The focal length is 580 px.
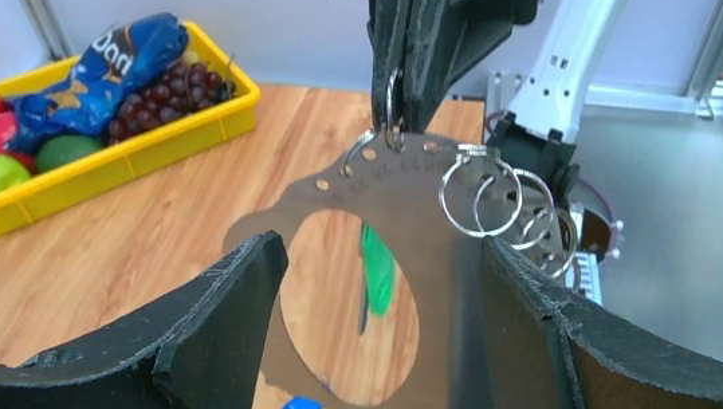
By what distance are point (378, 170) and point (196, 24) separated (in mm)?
838

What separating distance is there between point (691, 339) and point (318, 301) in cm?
36.6

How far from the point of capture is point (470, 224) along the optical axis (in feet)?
0.525

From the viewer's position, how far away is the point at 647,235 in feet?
2.105

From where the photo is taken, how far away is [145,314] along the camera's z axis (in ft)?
0.310

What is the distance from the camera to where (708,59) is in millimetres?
766

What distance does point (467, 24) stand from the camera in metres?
0.194

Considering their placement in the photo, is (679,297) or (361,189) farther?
(679,297)

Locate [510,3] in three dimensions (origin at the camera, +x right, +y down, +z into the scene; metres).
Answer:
(0.052, -0.071, 0.199)

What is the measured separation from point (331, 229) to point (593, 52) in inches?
13.16

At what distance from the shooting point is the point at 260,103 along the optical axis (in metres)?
0.843

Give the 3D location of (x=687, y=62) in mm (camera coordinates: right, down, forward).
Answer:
(455, -198, 783)

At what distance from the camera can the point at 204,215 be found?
0.694 meters

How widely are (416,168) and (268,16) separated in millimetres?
780

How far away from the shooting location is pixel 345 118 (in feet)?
2.667

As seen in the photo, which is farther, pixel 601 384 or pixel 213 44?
pixel 213 44

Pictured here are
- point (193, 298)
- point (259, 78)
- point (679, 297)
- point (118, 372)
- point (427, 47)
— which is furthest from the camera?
point (259, 78)

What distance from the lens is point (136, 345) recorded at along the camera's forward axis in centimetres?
8.1

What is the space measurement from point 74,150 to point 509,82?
595 millimetres

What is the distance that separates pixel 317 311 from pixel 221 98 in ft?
1.103

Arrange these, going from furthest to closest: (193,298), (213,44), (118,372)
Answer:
(213,44), (193,298), (118,372)

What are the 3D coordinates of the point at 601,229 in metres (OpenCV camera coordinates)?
(0.269, 0.028, 0.642)

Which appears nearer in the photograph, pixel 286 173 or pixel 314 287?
pixel 314 287
